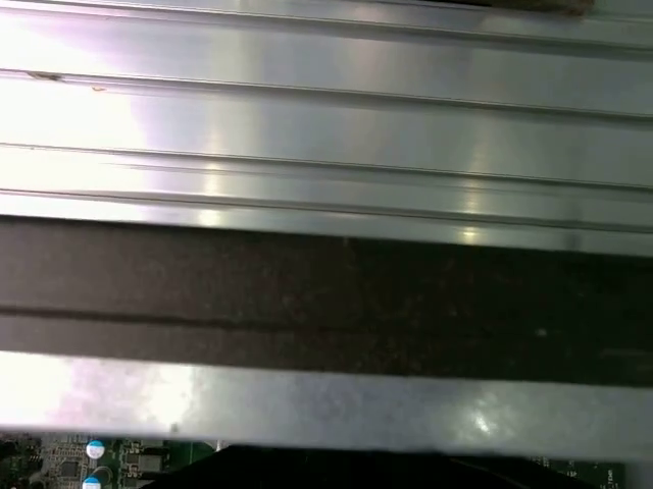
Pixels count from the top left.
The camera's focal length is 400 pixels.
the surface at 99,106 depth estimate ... 21.9 cm
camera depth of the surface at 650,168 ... 22.3 cm
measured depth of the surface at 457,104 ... 22.0 cm
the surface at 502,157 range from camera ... 22.3 cm
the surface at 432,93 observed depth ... 22.0 cm
